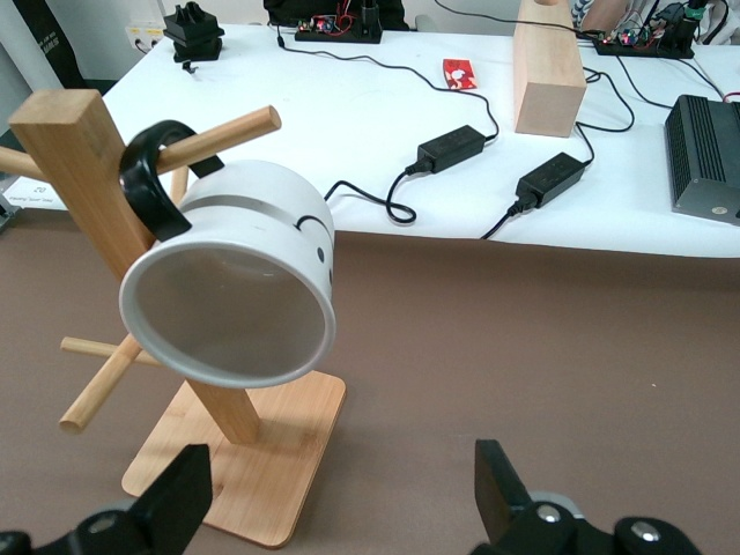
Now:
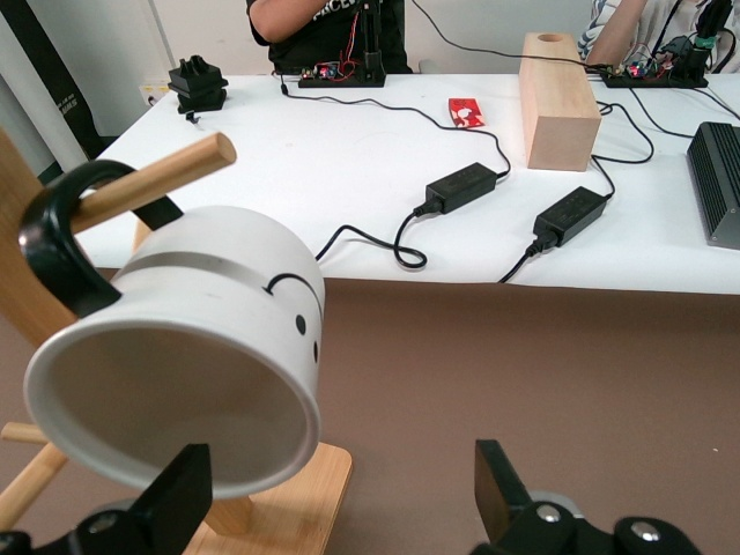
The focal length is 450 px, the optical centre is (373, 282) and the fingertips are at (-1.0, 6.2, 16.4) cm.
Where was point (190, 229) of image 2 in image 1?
[234, 178]
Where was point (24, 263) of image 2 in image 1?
[123, 198]
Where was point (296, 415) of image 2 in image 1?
[316, 322]
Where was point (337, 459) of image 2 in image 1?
[332, 386]
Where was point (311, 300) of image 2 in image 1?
[327, 238]
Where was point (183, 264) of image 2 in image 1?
[234, 204]
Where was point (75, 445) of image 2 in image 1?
[149, 341]
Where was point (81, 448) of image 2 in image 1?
[153, 343]
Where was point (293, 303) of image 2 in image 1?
[315, 238]
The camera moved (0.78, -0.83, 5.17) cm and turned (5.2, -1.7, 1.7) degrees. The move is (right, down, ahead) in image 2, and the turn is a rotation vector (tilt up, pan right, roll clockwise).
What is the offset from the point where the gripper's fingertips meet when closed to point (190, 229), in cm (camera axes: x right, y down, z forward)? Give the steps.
Match in image 1: (234, 178)
Lens distortion: small
Corrected for the turn = (234, 178) rotated by (-5.2, 1.7, -1.7) degrees = (248, 225)
Parallax in x = 248 − 190 = 58 px
Pixels from centre = 248 − 373 = -125 px
Depth = (focal length × move right − pixels from centre × move ahead) / parallax = (450 × 0.78 − (-125) × 5.17) / 58 = (351 − (-646.25)) / 58 = 997.25 / 58 = 17.2 cm
Right of the camera = (x − centre x) × depth / focal length = (190 − 373) × 17.2 / 450 = -7.0 cm
Down from the camera = (y − centre y) × depth / focal length = (229 − 282) × 17.2 / 450 = -2.0 cm
From the fingertips = (right, down, depth) − fingertips = (-7.0, -2.0, 17.2) − (-1.0, 6.2, 16.4) = (-6.0, -8.2, 0.8) cm
Between the fingers? no
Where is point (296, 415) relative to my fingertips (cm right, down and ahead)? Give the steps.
Match in image 1: (316, 322)
Lens distortion: small
Corrected for the turn = (316, 322) rotated by (-5.2, 1.7, -1.7) degrees = (331, 365)
Parallax in y = 365 − 415 = -50 px
Pixels from centre = 365 − 282 = 83 px
Depth = (focal length × move down − pixels from centre × move ahead) / parallax = (450 × (-0.83) − 83 × 5.17) / (-50) = (-373.5 − 429.11) / (-50) = -802.61 / (-50) = 16.1 cm
Right of the camera = (x − centre x) × depth / focal length = (296 − 373) × 16.1 / 450 = -2.8 cm
Down from the camera = (y − centre y) × depth / focal length = (415 − 282) × 16.1 / 450 = 4.8 cm
From the fingertips = (right, down, depth) − fingertips = (-2.8, 4.8, 16.1) − (-1.0, 6.2, 16.4) = (-1.8, -1.4, -0.3) cm
Between the fingers? maybe
